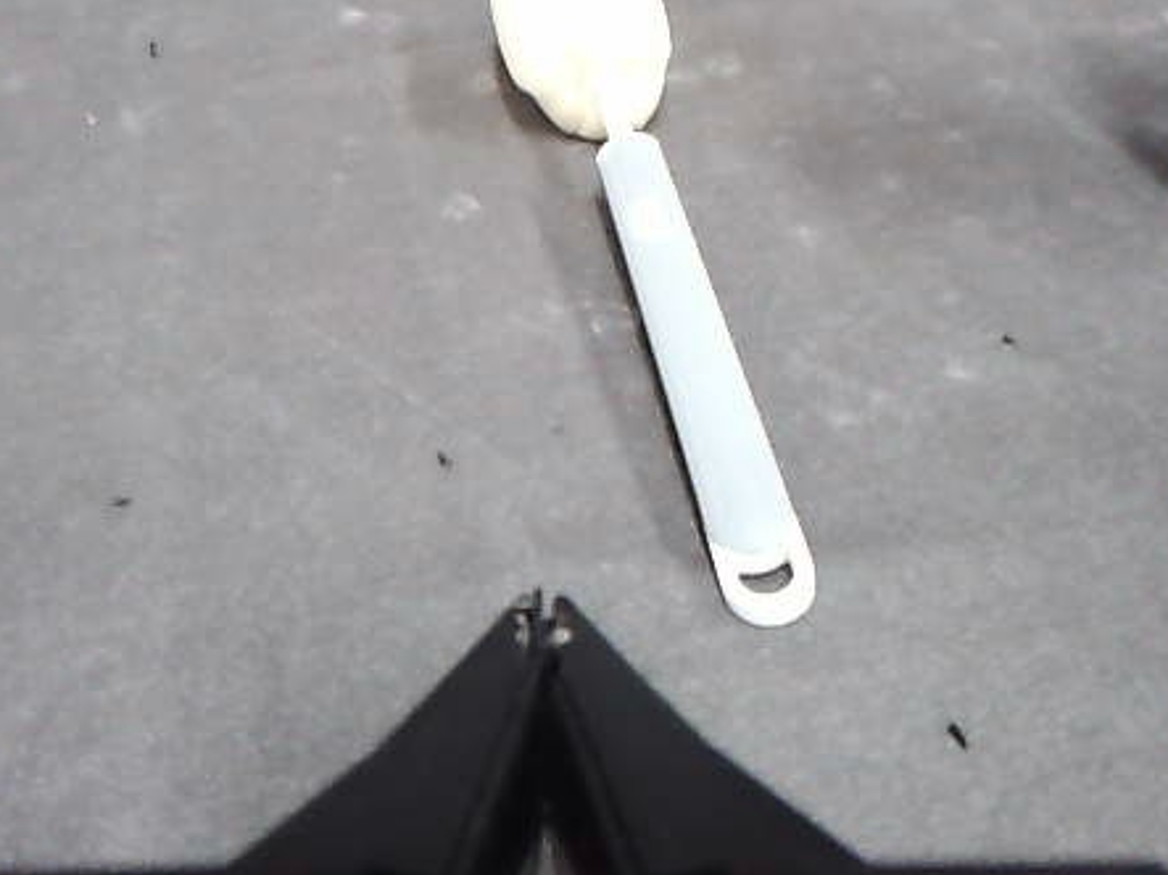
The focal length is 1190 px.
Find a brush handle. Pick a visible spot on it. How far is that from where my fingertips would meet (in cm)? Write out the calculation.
Where the fingertips would meet: at (551, 684), depth: about 12.3 cm
Brush handle: at (752, 533), depth: about 24.1 cm
Ahead = object depth - fingertip depth = 24.1 - 12.3 = 11.8 cm
Right of the fingertips: about 4.2 cm
Down from the fingertips: about -0.2 cm
Total distance = sqrt(ahead^2 + right^2 + down^2) = sqrt(11.8^2 + 4.2^2 + (-0.2)^2) = 12.5 cm
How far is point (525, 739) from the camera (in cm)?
10.9
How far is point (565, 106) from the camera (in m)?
0.377
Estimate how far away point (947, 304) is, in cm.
31.3
